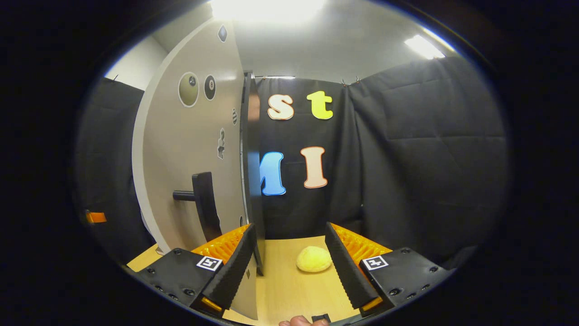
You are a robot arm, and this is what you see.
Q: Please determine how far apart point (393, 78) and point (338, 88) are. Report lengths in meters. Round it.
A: Close to 0.52 m.
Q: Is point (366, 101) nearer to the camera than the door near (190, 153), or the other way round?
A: The nearer one is the door near (190, 153).
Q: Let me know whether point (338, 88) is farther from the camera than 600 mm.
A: Yes.
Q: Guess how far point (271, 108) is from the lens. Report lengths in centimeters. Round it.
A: The camera is 94 cm from point (271, 108).
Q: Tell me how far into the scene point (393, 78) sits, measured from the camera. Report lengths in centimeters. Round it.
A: The depth is 63 cm.
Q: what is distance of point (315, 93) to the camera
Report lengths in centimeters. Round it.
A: Approximately 101 cm.
